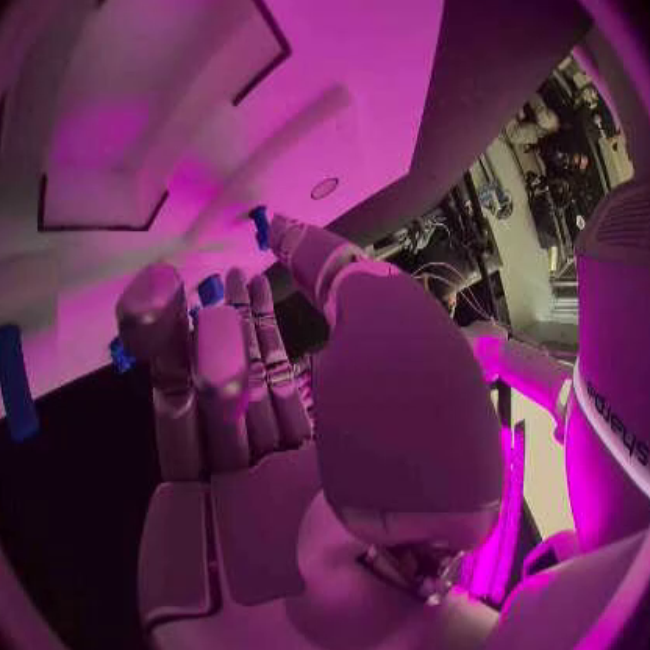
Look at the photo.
Query: quick check: the point at column 305, row 119 or the point at column 364, row 152 closer to cam?
Result: The point at column 305, row 119
Query: Which one is farther, camera-wise: the point at column 189, row 214 or the point at column 307, row 194?
Result: The point at column 307, row 194
Query: I need the actual distance from the point at column 307, row 194 to the point at column 364, row 152, not the on-screen one. In cm, please.
Result: Around 4.7cm
Query: So is the point at column 405, row 244 further from the camera than 250cm, would you say? Reply YES or NO.
Result: NO
Query: I want to know how far the point at column 350, row 149 is from the camera. In cm, please.
Result: Around 11.5cm
Query: So how far away from us is the point at column 450, row 113 in this picture in cm?
Result: Around 12.0cm
Query: From the point at column 189, row 214, how far is the point at column 405, row 244 in cm?
Result: Around 165.3cm
